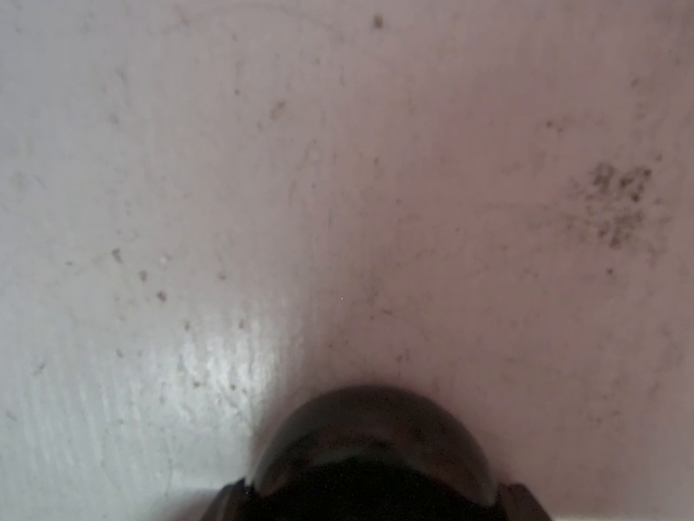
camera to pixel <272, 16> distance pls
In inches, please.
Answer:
3
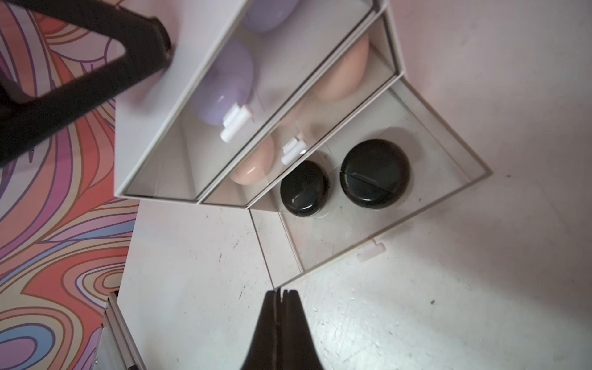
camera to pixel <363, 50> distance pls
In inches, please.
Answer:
4
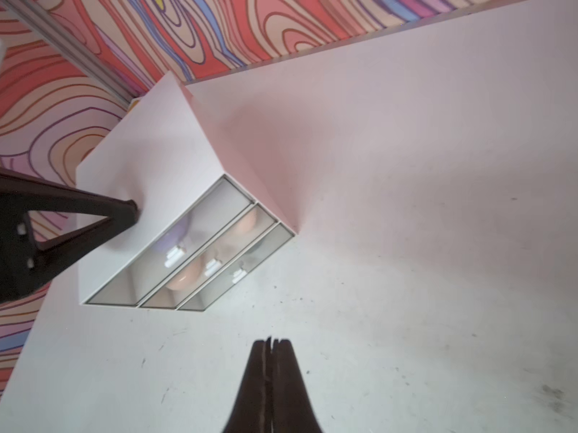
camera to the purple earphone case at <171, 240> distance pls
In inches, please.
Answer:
8
